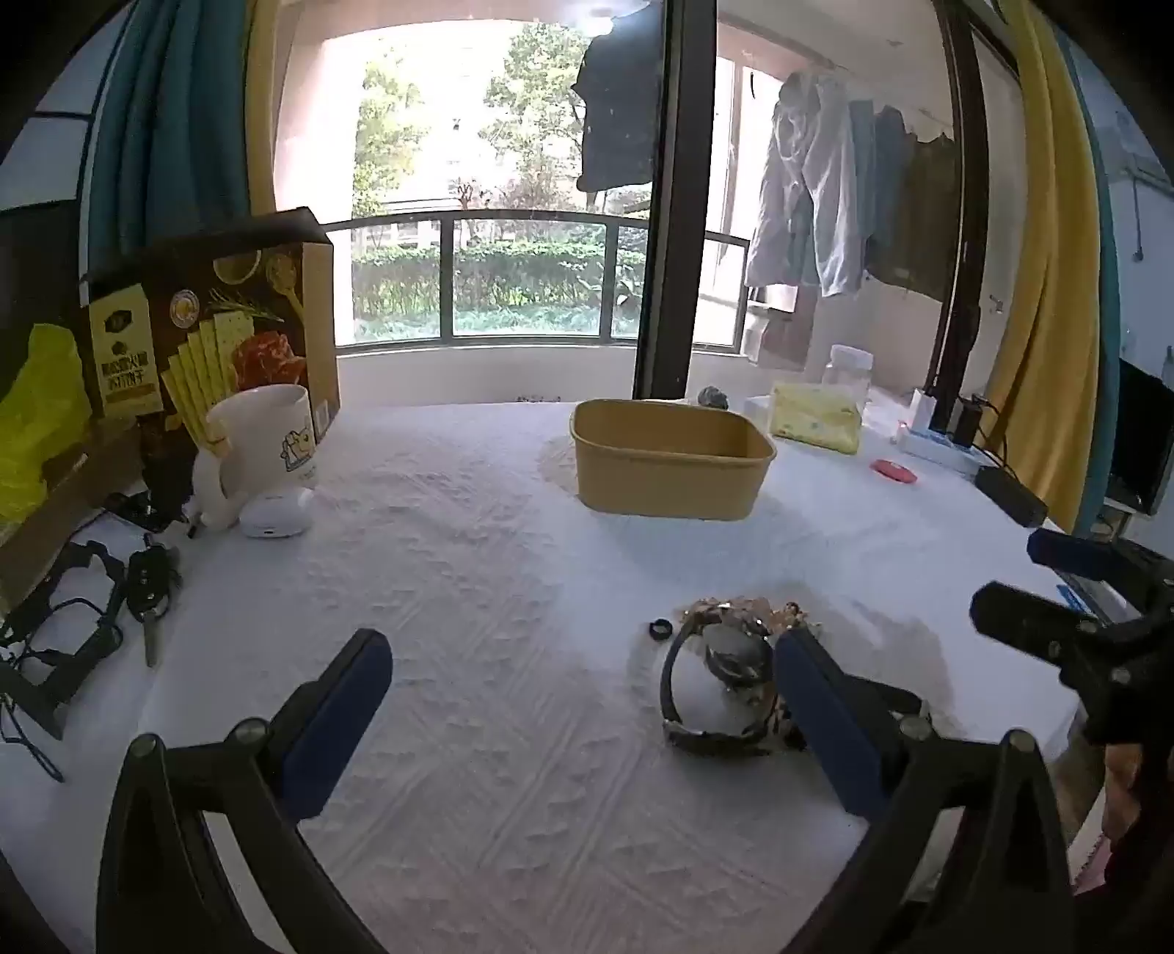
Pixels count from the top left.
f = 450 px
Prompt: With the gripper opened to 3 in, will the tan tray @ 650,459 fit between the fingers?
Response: Nope

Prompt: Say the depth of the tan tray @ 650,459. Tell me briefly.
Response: The z-distance from the camera to the tan tray @ 650,459 is 12.2 in.

